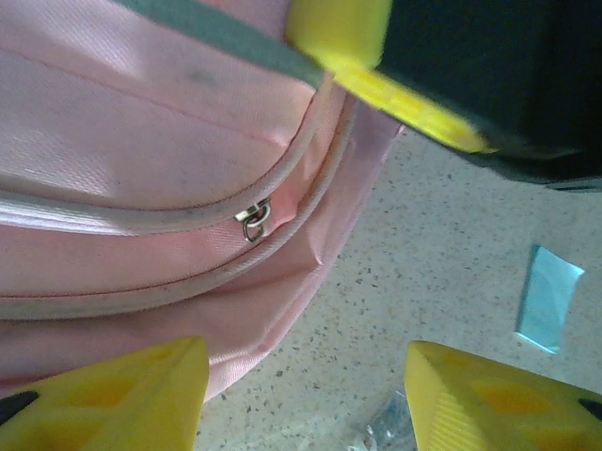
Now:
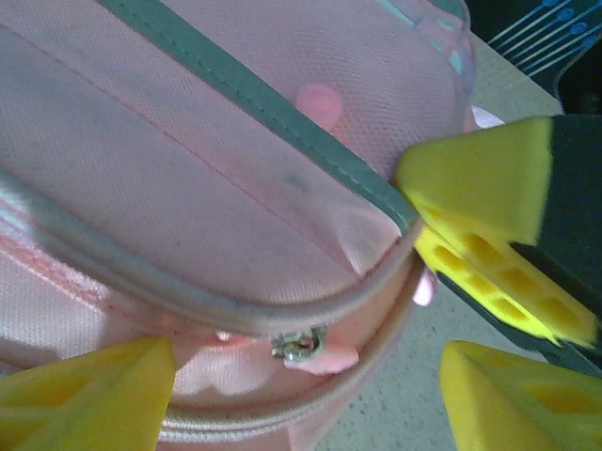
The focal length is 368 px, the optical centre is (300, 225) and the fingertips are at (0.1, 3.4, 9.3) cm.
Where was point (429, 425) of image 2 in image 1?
[456, 283]
